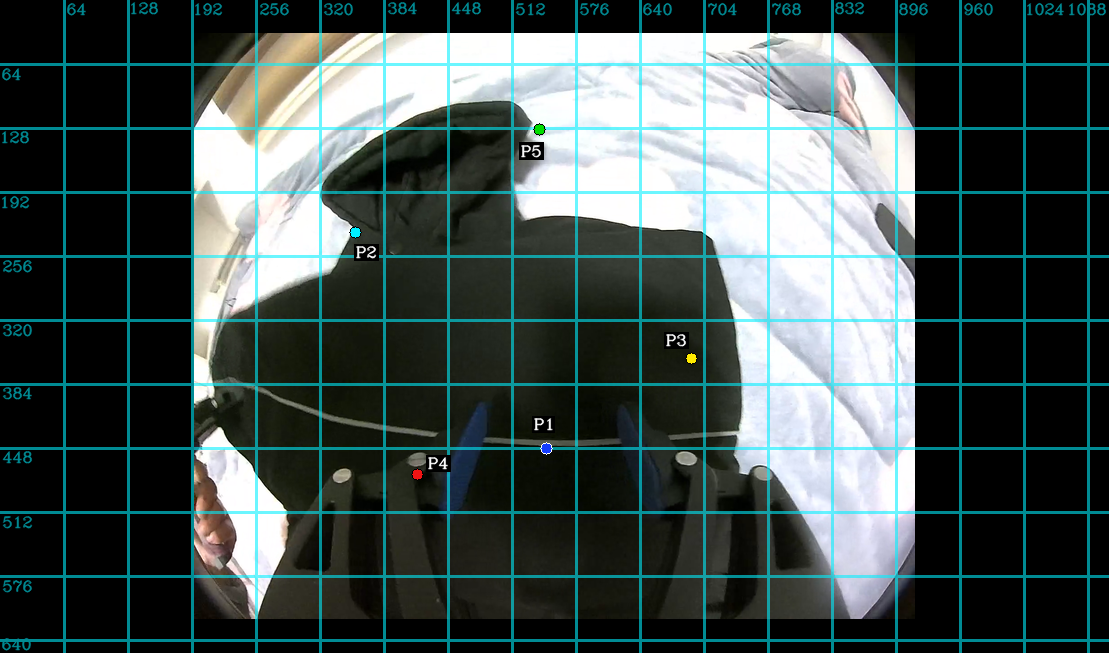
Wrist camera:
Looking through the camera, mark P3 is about 14.2 centimeters away.
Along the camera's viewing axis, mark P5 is 30.8 centimeters out.
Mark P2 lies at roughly 25.5 centimeters from the camera.
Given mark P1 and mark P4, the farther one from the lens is mark P1.
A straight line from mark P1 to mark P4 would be 7.5 centimeters long.
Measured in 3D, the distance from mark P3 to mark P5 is 35.4 centimeters.
